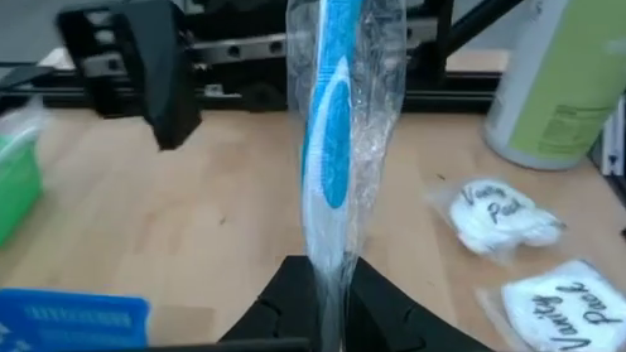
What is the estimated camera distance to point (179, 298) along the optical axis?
1.053ft

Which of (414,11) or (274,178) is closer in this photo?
(414,11)

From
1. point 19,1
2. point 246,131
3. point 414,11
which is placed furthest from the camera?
point 19,1

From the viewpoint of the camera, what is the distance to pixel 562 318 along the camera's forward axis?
28.6 centimetres

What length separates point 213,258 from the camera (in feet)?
1.151

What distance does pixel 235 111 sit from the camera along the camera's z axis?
520 mm

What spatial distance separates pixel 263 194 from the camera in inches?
16.12

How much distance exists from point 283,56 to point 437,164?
288mm

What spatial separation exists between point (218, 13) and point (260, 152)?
0.275 m

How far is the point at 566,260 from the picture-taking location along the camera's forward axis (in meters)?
0.354

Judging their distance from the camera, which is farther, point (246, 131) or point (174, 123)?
point (246, 131)

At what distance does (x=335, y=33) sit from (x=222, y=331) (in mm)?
269

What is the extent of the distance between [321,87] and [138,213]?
1.148ft

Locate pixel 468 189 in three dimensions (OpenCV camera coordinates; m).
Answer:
(0.142, 0.013, 0.383)

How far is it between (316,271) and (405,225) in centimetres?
30.6

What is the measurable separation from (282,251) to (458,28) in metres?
0.304

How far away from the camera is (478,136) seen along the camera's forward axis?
1.582 feet

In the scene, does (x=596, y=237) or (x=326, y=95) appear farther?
(x=596, y=237)

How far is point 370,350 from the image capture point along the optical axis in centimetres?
7.1

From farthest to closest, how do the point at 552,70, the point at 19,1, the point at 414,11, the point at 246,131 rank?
the point at 19,1
the point at 246,131
the point at 552,70
the point at 414,11

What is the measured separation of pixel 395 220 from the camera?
15.20 inches

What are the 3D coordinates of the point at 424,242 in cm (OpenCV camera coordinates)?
(9.9, 6.0, 36.7)

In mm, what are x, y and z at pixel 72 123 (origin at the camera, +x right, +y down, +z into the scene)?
(-306, -68, 503)
